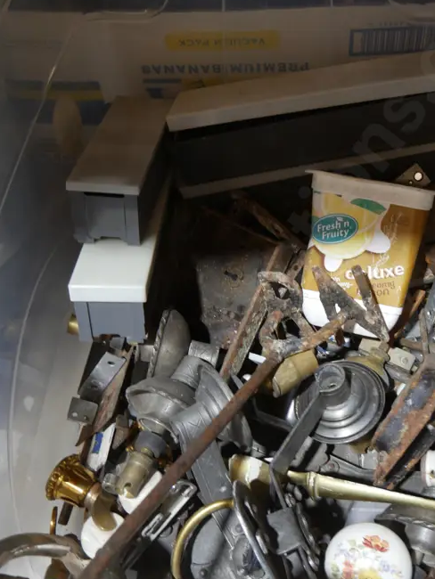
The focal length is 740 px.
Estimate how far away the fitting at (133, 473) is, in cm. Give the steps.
Edge pixels: (146, 449), (125, 498)
Real size ≈ 3.6 cm
Apparent size = √((146 − 125)² + (498 − 449)²) = 53 px
Depth = focal length × real size / apparent size = 740 × 3.6 / 53 = 50.3 cm
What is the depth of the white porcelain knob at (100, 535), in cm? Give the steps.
Edge pixels: (121, 515), (87, 556)
Real size ≈ 3.5 cm
Apparent size = √((121 − 87)² + (556 − 515)²) = 53 px
Depth = focal length × real size / apparent size = 740 × 3.5 / 53 = 48.9 cm
